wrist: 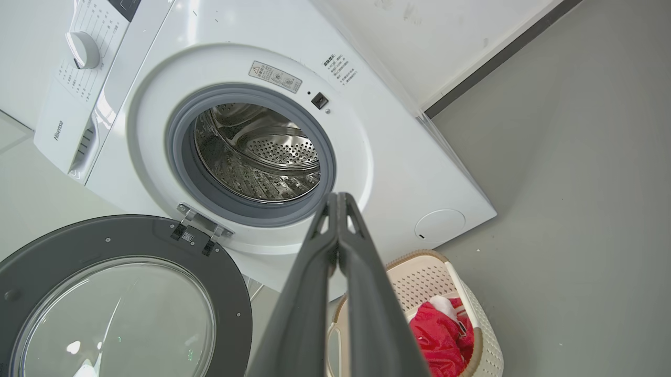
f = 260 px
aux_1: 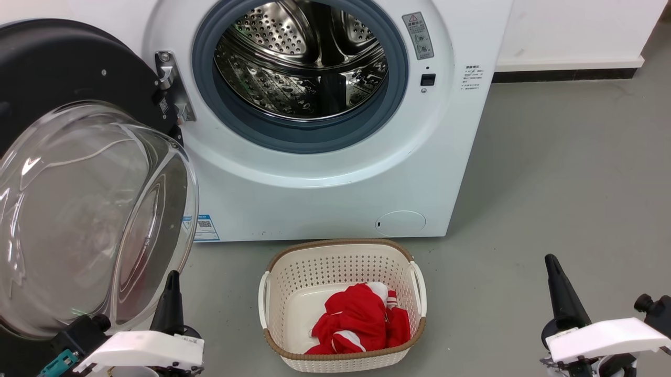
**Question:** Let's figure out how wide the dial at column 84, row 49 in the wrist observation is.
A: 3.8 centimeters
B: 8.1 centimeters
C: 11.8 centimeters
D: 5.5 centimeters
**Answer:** A: 3.8 centimeters

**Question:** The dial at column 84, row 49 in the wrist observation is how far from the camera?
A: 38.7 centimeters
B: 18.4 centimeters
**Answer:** A: 38.7 centimeters

